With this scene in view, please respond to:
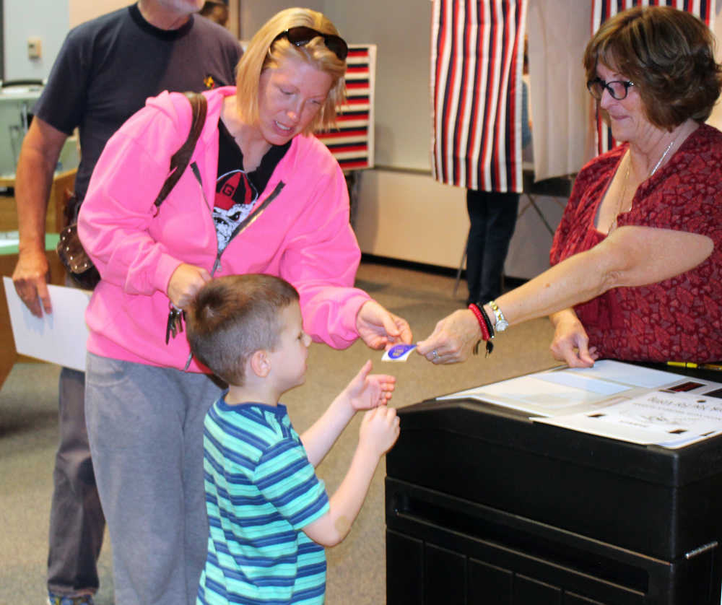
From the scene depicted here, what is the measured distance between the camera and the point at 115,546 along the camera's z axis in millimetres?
1842

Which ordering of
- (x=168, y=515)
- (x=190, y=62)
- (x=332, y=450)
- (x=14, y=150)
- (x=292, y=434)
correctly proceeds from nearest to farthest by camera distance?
(x=292, y=434) → (x=168, y=515) → (x=190, y=62) → (x=332, y=450) → (x=14, y=150)

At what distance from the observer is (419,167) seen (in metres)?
7.07

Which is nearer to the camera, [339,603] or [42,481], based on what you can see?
[339,603]

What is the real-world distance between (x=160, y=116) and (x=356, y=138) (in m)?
4.77

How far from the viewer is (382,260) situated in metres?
7.34

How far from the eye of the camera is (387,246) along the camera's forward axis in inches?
282

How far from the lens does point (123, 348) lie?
177 cm

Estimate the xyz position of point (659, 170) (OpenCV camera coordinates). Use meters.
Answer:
(0.57, -0.25, 1.86)

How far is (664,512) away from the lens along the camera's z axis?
1.40m

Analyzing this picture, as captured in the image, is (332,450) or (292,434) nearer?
(292,434)

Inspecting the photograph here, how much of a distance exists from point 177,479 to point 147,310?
33 centimetres

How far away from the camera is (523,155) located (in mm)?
5602

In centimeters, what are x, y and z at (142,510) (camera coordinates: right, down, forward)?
(-40, 38, 179)

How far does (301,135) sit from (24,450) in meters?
2.33

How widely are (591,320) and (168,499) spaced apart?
3.07 feet

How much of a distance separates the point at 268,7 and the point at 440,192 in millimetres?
2011

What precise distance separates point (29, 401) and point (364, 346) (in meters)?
1.76

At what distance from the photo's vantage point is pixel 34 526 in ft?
9.93

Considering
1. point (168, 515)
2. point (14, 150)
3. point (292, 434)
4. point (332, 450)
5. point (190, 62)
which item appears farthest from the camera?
point (14, 150)

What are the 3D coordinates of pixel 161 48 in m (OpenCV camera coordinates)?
(-0.47, -0.60, 2.27)

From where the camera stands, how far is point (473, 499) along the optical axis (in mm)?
1665

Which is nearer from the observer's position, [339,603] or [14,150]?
[339,603]
